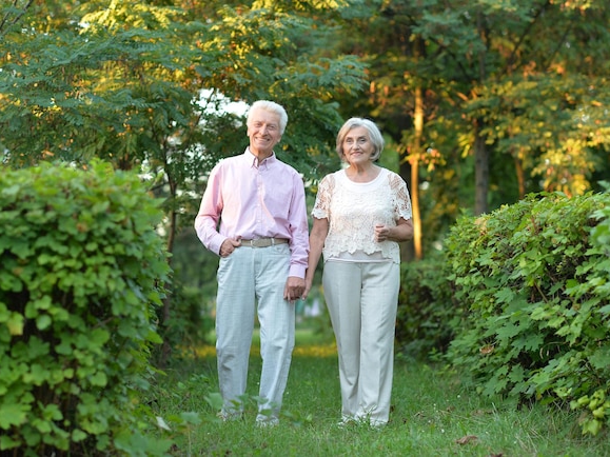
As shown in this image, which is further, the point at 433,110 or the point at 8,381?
the point at 433,110

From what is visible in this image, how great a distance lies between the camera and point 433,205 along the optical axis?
19.7m

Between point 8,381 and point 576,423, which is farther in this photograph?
point 576,423

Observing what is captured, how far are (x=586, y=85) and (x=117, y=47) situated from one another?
935 centimetres

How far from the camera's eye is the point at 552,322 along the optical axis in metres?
4.88

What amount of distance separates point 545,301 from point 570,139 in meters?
8.61

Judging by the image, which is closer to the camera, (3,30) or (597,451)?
(597,451)

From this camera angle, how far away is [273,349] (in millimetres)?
5630

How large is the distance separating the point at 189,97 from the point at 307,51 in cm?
290

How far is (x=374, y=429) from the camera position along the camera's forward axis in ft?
18.0

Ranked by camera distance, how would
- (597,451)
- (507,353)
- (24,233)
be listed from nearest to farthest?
(24,233) → (597,451) → (507,353)

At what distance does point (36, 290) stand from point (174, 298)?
271 inches

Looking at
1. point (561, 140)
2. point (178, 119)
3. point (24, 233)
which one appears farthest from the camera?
point (561, 140)

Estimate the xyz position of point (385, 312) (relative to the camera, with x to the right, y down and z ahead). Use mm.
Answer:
(534, 558, 5841)

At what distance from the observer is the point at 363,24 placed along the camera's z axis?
1485 cm

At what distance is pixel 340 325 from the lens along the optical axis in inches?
233

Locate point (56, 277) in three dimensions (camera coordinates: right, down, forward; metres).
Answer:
(-0.97, 0.19, 3.41)

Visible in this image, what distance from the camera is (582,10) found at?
13727mm

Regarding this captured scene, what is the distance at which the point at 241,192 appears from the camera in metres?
5.66

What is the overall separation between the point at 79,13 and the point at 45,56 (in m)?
2.65

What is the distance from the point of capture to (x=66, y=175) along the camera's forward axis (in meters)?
3.54

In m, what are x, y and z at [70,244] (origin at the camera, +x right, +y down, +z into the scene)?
(-0.93, 0.06, 3.47)

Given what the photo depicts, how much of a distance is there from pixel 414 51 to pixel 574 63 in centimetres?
279
